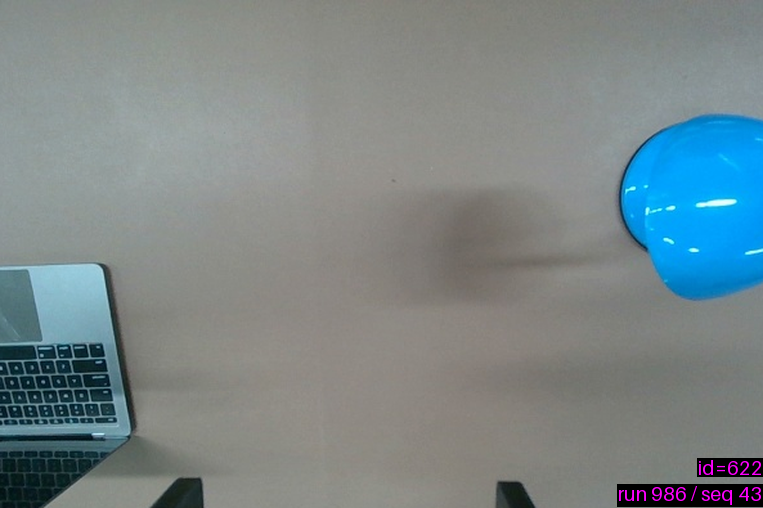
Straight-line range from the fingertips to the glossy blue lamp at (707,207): twenty-seven centimetres.
